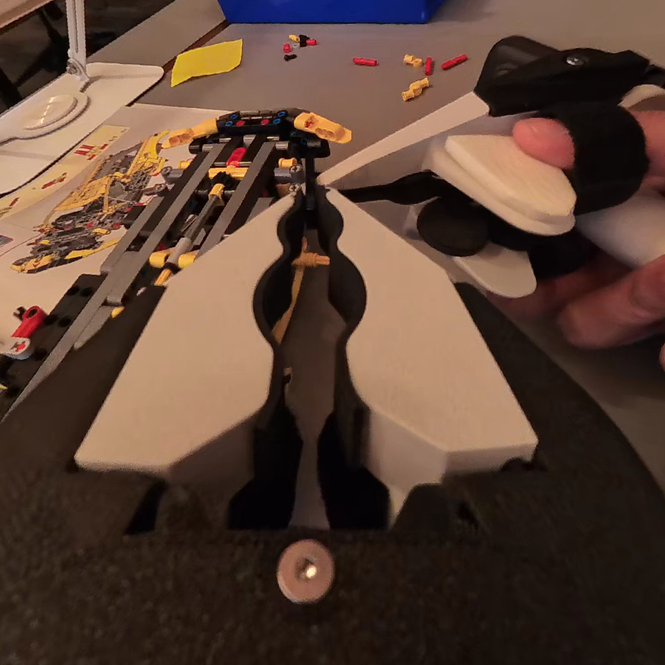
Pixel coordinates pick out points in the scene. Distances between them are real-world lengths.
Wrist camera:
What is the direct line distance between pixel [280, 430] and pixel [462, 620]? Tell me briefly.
~6.9 in
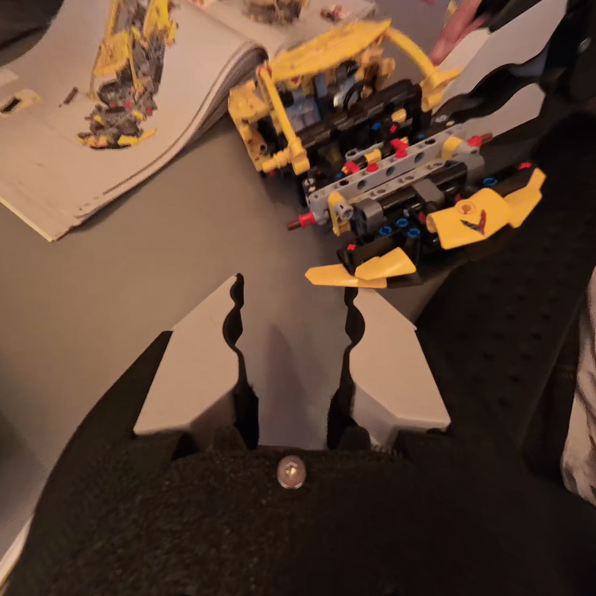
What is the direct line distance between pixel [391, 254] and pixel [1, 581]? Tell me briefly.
~10.2 in
